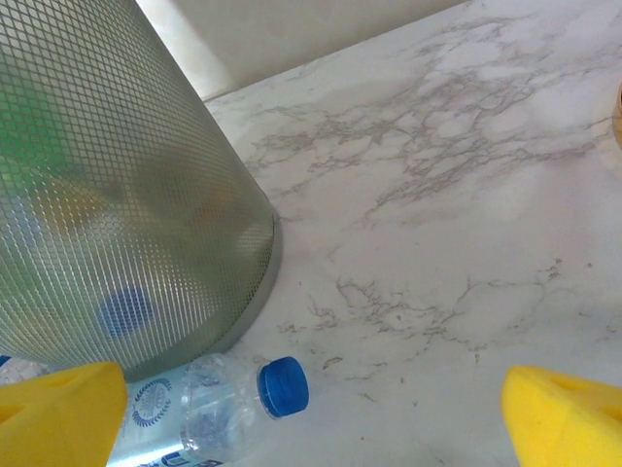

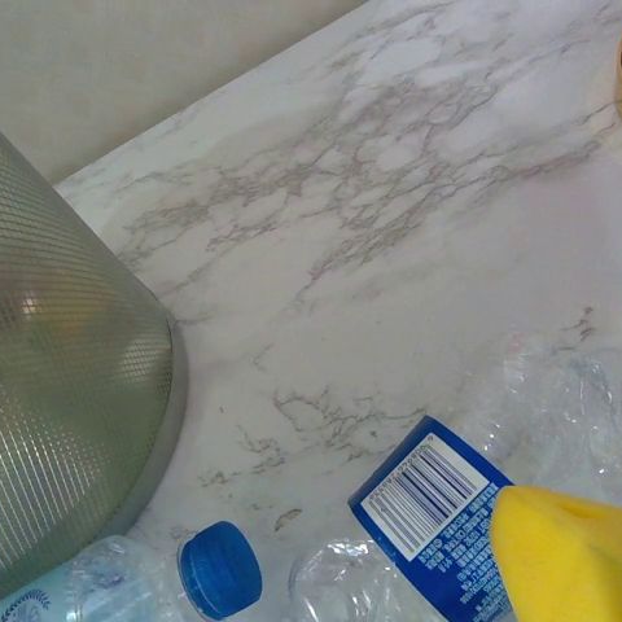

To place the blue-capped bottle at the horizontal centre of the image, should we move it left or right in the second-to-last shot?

right

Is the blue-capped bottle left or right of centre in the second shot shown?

left

